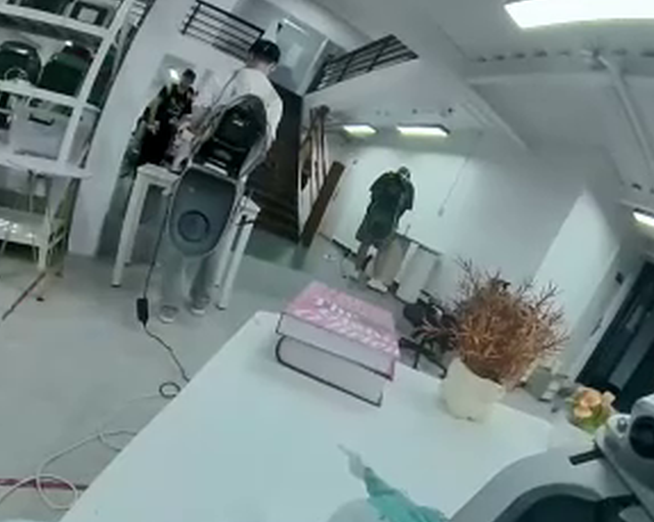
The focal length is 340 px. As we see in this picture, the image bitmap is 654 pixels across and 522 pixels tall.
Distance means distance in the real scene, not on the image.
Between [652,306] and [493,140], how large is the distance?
11.208 feet

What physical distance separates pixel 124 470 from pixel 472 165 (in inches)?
183.34

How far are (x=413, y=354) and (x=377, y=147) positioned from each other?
13.858ft

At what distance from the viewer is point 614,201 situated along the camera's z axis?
3123 mm

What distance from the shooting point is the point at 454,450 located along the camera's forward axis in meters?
0.383

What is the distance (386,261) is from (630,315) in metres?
3.841

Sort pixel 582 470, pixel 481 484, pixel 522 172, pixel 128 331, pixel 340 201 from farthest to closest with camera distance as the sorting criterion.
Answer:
pixel 340 201, pixel 522 172, pixel 128 331, pixel 481 484, pixel 582 470

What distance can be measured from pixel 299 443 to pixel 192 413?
0.105 meters

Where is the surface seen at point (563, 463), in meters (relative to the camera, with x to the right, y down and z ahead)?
(0.102, 0.085, 0.107)

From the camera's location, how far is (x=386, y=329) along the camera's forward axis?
54.5 cm

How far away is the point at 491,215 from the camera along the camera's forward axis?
12.221 ft

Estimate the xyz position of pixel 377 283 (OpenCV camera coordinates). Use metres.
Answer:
(0.618, 0.274, 4.396)

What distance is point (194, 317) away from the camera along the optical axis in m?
2.293

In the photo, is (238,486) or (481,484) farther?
(481,484)

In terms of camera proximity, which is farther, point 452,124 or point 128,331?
point 452,124

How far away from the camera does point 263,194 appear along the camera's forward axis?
5440 mm

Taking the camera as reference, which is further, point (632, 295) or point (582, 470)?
point (632, 295)

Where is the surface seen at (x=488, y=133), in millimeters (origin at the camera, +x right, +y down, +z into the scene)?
(1918, -1734, 4174)

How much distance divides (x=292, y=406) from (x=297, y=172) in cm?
584.2

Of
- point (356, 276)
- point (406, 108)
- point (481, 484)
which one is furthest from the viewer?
point (406, 108)

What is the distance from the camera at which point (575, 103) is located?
2.589 m

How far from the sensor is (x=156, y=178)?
219.8 cm

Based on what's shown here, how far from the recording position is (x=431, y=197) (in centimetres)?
464.4
